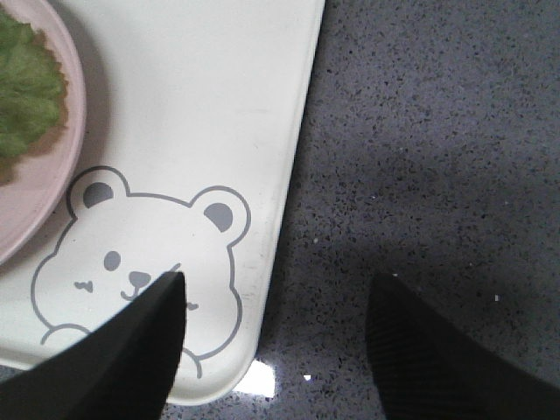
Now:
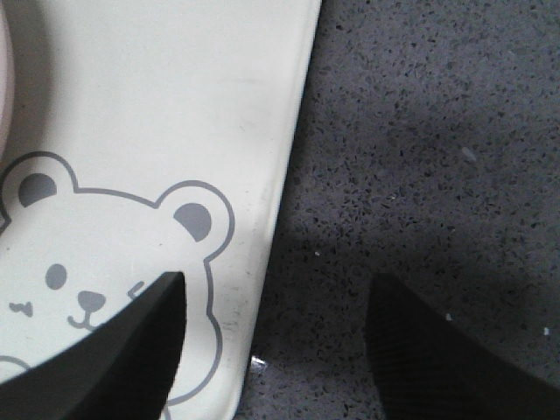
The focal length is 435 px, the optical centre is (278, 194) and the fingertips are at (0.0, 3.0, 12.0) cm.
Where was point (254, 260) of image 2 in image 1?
[266, 245]
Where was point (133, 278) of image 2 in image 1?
[172, 261]
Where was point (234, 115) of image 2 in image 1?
[249, 136]
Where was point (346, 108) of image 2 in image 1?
[336, 130]
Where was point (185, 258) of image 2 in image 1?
[213, 245]
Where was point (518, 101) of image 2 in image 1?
[467, 123]
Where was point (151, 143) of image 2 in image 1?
[186, 157]
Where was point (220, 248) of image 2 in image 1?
[239, 237]
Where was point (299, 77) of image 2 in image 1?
[299, 107]
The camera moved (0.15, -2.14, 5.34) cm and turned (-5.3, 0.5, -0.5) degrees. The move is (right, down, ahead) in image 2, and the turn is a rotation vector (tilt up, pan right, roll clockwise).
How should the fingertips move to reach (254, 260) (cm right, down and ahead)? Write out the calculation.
In image 1: (266, 245)
Lens distortion: small
Corrected for the turn = (266, 245) rotated by (5.3, -0.5, 0.5) degrees = (262, 204)
Shift in y = 204 − 260 = -56 px
Pixels from centre = 204 − 194 = 10 px
Depth = (focal length × move down − pixels from centre × move ahead) ÷ shift = (435 × (-2.14) − 10 × 5.34) ÷ (-56) = (-930.9 − 53.4) ÷ (-56) = -984.3 ÷ (-56) = 17.6 cm
Right of the camera = (x − centre x) × depth ÷ focal length = (254 − 278) × 17.6 ÷ 435 = -1.0 cm
Down from the camera = (y − centre y) × depth ÷ focal length = (260 − 194) × 17.6 ÷ 435 = 2.7 cm
Offset = (right, down, depth) − fingertips = (-1.0, 2.7, 17.6) − (0.0, 3.0, 12.0) = (-1.0, -0.3, 5.6) cm
Between the fingers? no
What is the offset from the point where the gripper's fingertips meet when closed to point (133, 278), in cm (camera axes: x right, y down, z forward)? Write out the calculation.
In image 1: (172, 261)
Lens distortion: small
Corrected for the turn = (172, 261) rotated by (5.3, -0.5, 0.5) degrees = (169, 219)
Shift in y = 219 − 278 = -59 px
Pixels from centre = 219 − 194 = 25 px
Depth = (focal length × move down − pixels from centre × move ahead) ÷ shift = (435 × (-2.14) − 25 × 5.34) ÷ (-59) = (-930.9 − 133.5) ÷ (-59) = -1064.4 ÷ (-59) = 18.0 cm
Right of the camera = (x − centre x) × depth ÷ focal length = (133 − 278) × 18.0 ÷ 435 = -6.0 cm
Down from the camera = (y − centre y) × depth ÷ focal length = (278 − 194) × 18.0 ÷ 435 = 3.5 cm
Offset = (right, down, depth) − fingertips = (-6.0, 3.5, 18.0) − (0.0, 3.0, 12.0) = (-6.0, 0.5, 6.0) cm
Between the fingers? no
